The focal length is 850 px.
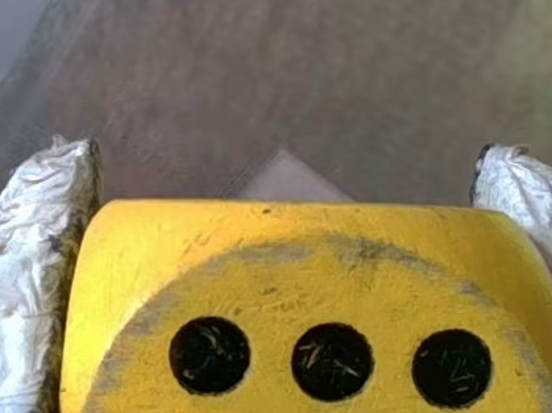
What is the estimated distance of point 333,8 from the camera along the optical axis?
0.192 meters

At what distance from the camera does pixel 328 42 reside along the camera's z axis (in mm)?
195

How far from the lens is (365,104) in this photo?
0.658 feet

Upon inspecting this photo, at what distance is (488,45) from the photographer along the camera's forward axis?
0.194m

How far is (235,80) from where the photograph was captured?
0.653 feet

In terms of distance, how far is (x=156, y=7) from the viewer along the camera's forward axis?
0.635 feet

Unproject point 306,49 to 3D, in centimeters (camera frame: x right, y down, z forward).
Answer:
(0.6, -3.6, 19.6)

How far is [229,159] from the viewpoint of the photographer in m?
0.206

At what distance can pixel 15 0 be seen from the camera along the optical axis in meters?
0.195

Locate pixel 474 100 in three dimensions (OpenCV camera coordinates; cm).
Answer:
(4.5, -2.4, 19.9)

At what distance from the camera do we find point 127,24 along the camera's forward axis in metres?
0.196
